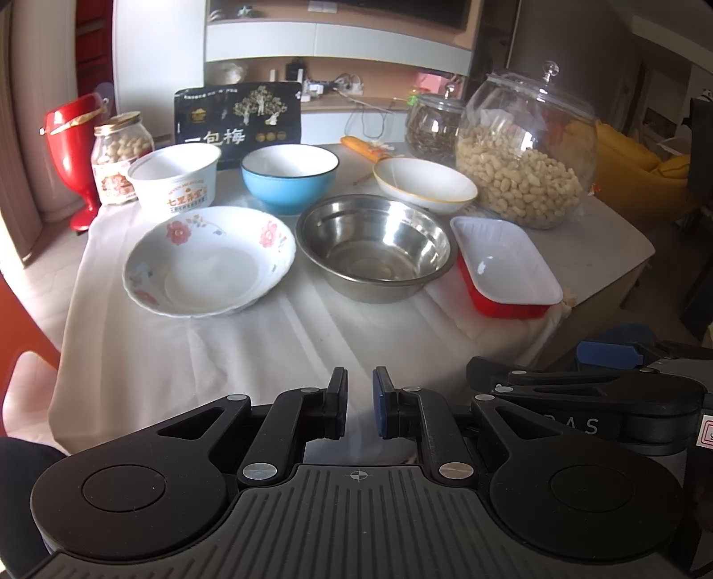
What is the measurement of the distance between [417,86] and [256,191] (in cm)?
212.9

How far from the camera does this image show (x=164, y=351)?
0.884ft

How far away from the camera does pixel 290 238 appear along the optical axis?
351 mm

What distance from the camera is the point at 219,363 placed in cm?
27.2

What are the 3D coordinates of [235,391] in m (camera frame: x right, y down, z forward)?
(-0.100, 0.081, 0.255)

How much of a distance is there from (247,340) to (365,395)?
0.119 metres

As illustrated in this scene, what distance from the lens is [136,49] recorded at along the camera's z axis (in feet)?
3.114

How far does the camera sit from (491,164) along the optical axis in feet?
1.581

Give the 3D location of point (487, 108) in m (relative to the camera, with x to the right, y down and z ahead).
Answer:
(0.224, -0.317, 0.478)

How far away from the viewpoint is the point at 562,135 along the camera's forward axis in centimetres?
42.1

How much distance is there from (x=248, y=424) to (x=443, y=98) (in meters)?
0.763

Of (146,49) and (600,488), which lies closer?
(600,488)

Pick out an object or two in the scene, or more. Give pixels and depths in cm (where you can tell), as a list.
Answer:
- smaller seed jar [435,127]: 64.5 cm
- black snack bag [239,120]: 52.6 cm
- white paper tub [176,178]: 36.5 cm
- flowered white dish [210,261]: 36.1 cm
- blue bowl [290,176]
- small peanut jar [118,156]: 40.6 cm

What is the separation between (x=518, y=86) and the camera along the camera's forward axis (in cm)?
42.5

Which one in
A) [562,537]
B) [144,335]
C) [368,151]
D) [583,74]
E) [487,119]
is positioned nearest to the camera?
[562,537]

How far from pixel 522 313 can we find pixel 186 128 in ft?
2.002

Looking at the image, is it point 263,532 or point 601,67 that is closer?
point 263,532

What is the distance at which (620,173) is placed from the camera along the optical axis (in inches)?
41.52
